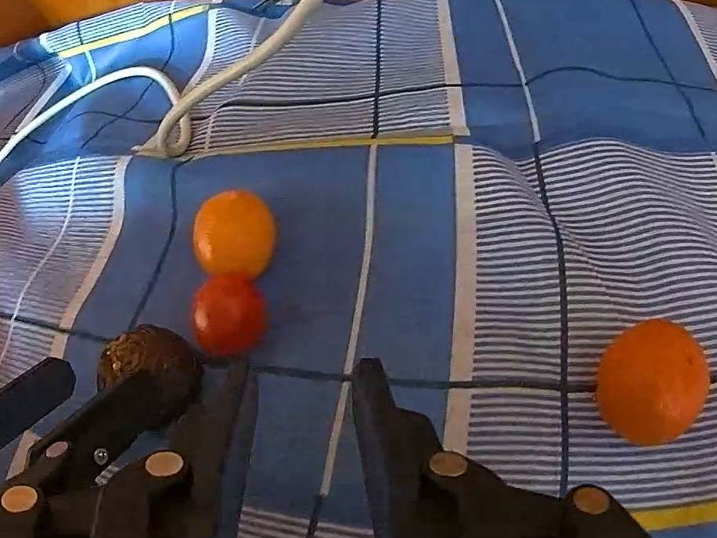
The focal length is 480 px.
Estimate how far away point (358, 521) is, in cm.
13.2
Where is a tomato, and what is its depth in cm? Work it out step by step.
Pixel: (226, 314)
Opposite edges: (191, 315), (268, 315)
Size in pixels = 268 − 191 = 77 px
True size ≈ 2.8 cm
Distance = focal length × true size / size in pixels = 480 × 2.8 / 77 = 17.5 cm
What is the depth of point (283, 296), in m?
0.188
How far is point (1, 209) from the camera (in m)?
0.277
